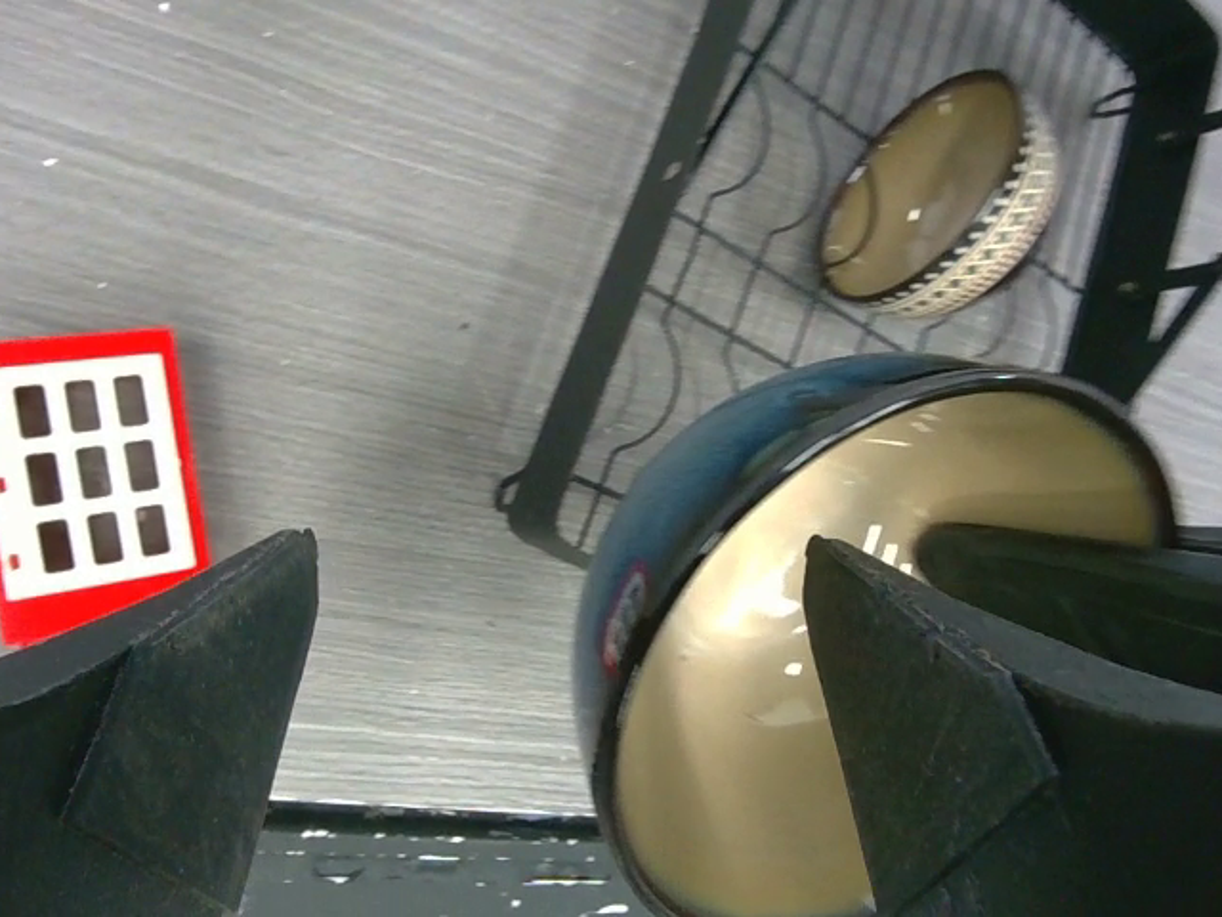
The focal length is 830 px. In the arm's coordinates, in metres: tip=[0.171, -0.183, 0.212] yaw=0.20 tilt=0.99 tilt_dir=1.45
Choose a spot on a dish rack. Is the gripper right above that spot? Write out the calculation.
Dish rack: at (715, 314)
Spot straight below the gripper: (556, 562)
Offset right in the picture ~ 0.169 m
Offset up in the picture ~ 0.099 m
Picture right, in the arm's axes = (cos(yaw), sin(yaw)) = (cos(0.20), sin(0.20)) = (0.980, 0.199)
Picture up, in the arm's axes = (-sin(yaw), cos(yaw)) = (-0.199, 0.980)
Move = offset right * picture right + offset up * picture up = 0.169 * (0.980, 0.199) + 0.099 * (-0.199, 0.980) = (0.146, 0.131) m
Target = tip + move = (0.171, -0.183) + (0.146, 0.131) = (0.317, -0.052) m
Distance to move = sqrt(0.146**2 + 0.131**2) = 0.196 m
Lined up (within 0.02 m)? 0.196 >= 0.02, so no
